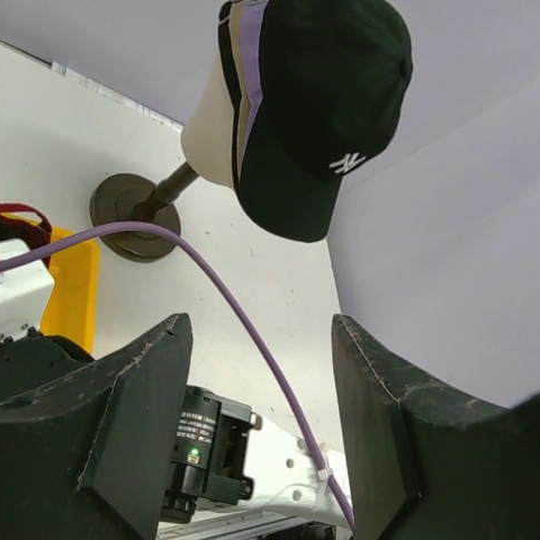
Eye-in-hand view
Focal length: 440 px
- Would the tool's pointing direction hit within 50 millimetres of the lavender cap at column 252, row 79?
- no
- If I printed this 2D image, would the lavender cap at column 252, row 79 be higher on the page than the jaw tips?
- yes
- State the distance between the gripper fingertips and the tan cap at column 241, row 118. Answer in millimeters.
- about 352 millimetres
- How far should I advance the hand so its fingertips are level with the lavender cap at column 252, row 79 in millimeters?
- about 335 millimetres
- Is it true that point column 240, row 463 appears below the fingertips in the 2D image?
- yes
